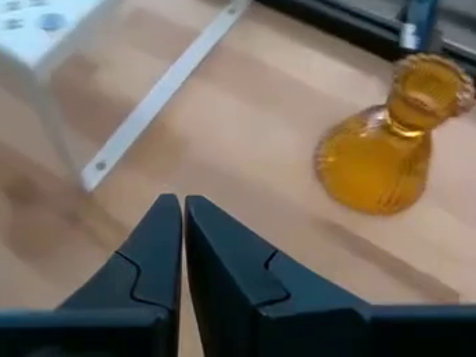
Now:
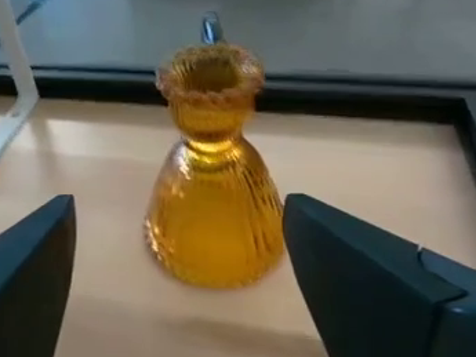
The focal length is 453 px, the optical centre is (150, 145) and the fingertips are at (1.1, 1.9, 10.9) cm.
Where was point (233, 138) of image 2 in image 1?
[422, 133]
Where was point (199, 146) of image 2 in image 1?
[394, 123]
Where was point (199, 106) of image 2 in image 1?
[410, 106]
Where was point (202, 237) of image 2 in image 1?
[358, 176]
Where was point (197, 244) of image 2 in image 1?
[353, 178]
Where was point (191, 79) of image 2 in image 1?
[412, 81]
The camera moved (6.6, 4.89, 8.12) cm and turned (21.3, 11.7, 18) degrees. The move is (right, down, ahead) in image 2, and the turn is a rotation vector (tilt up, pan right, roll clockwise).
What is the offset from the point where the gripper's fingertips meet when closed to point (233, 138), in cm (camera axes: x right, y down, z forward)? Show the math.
Match in image 1: (422, 133)
Lens distortion: small
With the camera's turn undone = (422, 133) rotated by (-21.3, -11.7, -18) degrees = (324, 232)
Shift in y = 232 - 138 = 94 px
Pixels from centre = 232 - 145 = 87 px
Depth = (focal length * move down - pixels from centre * move ahead) / shift = (453 * 4.89 - 87 * 8.12) / 94 = (2215.17 - 706.44) / 94 = 1508.73 / 94 = 16.1 cm
Right of the camera = (x - centre x) * depth / focal length = (233 - 150) * 16.1 / 453 = 2.9 cm
Down from the camera = (y - centre y) * depth / focal length = (138 - 145) * 16.1 / 453 = -0.2 cm
Offset = (right, down, depth) - fingertips = (2.9, -0.2, 16.1) - (1.1, 1.9, 10.9) = (1.8, -2.1, 5.2) cm
Between the fingers? no
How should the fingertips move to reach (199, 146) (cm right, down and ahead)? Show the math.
Match in image 1: (394, 123)
Lens distortion: small
With the camera's turn undone = (394, 123) rotated by (-21.3, -11.7, -18) degrees = (298, 231)
Shift in x = 298 - 199 = 99 px
Pixels from centre = 298 - 150 = 148 px
Depth = (focal length * move right - pixels from centre * move ahead) / shift = (453 * 6.6 - 148 * 8.12) / 99 = (2989.8 - 1201.76) / 99 = 1788.04 / 99 = 18.1 cm
Right of the camera = (x - centre x) * depth / focal length = (199 - 150) * 18.1 / 453 = 2.0 cm
Down from the camera = (y - centre y) * depth / focal length = (146 - 145) * 18.1 / 453 = 0.0 cm
Offset = (right, down, depth) - fingertips = (2.0, 0.0, 18.1) - (1.1, 1.9, 10.9) = (0.9, -1.9, 7.2) cm
Between the fingers? no
